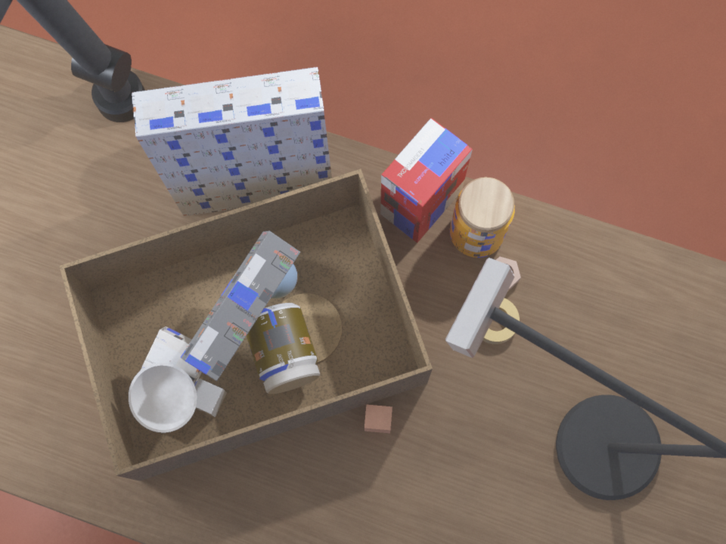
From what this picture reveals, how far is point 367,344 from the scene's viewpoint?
1.295 m

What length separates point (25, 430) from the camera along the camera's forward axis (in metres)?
1.276

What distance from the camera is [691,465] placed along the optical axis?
1255 mm

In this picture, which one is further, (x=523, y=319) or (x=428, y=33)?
(x=428, y=33)

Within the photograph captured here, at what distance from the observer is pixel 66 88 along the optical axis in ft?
4.571

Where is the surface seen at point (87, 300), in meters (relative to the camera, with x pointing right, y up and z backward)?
(-0.348, -0.036, -1.275)

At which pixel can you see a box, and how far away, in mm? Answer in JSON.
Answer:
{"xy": [240, 304], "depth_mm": 1183}

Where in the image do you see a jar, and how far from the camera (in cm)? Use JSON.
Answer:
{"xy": [283, 348], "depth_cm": 121.5}

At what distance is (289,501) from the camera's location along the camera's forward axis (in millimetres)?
1250

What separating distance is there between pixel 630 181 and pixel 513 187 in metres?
0.244

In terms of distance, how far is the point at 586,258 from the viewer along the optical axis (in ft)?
4.342

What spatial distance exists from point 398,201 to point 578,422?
0.354 meters

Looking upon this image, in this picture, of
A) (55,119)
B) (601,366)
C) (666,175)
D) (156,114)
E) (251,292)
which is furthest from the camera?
(666,175)

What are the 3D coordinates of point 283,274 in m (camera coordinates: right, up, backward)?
(-0.094, -0.003, -1.197)

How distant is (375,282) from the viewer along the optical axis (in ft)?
4.316

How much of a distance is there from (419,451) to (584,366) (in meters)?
0.369

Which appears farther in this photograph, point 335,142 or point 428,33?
point 428,33

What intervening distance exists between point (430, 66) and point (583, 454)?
115.1cm

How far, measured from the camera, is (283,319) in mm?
1226
